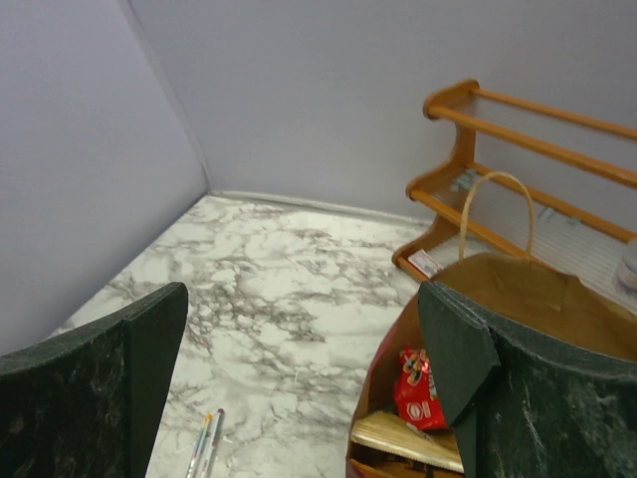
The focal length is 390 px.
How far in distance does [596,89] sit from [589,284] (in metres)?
0.298

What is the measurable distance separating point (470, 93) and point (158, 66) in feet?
2.373

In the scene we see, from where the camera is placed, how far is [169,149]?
1.011 meters

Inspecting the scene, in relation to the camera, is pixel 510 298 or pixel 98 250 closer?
pixel 510 298

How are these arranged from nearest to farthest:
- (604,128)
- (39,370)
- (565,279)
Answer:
(39,370)
(565,279)
(604,128)

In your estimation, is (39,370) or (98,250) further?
(98,250)

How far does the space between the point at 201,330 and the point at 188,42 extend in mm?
618

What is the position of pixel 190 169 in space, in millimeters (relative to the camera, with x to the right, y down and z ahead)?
(-359, -197, 1082)

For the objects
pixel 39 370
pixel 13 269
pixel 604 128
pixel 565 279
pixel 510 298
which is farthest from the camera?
pixel 13 269

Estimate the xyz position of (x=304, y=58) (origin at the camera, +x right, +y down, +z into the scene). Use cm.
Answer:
(-3.1, -35.2, 75.2)

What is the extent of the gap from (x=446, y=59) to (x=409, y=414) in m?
0.547

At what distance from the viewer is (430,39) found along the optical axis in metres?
0.626

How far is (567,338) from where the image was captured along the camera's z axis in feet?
1.296

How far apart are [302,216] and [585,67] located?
60.7 centimetres

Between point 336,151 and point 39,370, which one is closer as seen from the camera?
point 39,370

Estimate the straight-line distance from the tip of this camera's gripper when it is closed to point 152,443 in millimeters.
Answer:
69

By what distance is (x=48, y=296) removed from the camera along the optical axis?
0.807 m

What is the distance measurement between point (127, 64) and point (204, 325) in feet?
1.999

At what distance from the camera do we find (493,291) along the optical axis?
425 mm

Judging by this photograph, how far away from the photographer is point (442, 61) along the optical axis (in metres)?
0.639

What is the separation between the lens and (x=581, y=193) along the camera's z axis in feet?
2.141

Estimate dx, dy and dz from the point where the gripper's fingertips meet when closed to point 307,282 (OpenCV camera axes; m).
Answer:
(-0.019, 0.063, 0.624)

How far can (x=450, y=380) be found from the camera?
0.381 ft

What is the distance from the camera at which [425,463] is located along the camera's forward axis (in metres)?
0.299

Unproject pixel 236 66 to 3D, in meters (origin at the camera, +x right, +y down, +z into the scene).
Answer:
(-0.180, -0.375, 0.837)

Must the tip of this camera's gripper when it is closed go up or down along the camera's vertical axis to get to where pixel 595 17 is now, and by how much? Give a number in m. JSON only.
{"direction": "up", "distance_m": 0.316}

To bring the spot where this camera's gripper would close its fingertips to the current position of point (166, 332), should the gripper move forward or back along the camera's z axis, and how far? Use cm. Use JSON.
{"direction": "back", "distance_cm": 2.3}
